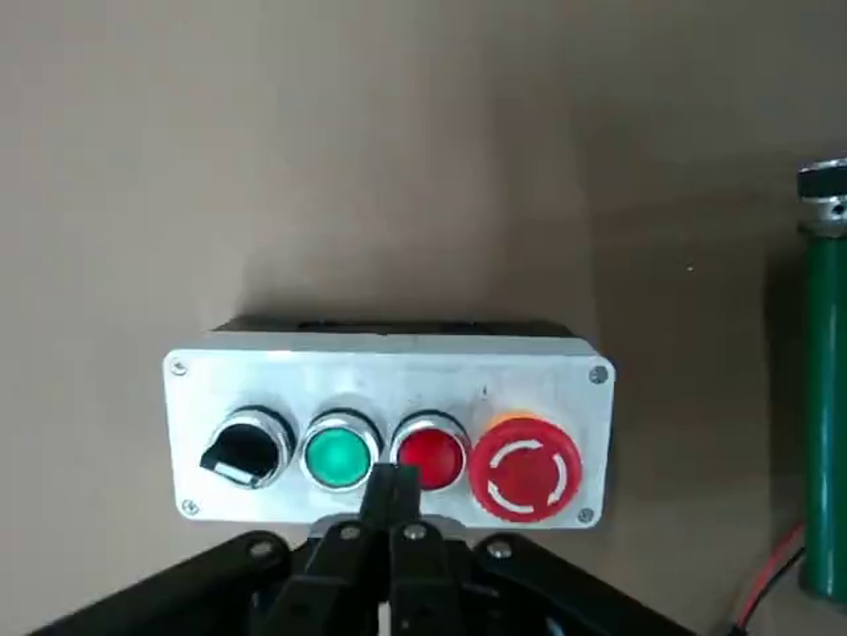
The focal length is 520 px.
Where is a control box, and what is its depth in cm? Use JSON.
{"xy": [283, 411], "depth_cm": 19.3}
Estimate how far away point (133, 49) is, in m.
0.230
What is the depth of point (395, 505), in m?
0.125
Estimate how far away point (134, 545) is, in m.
0.280
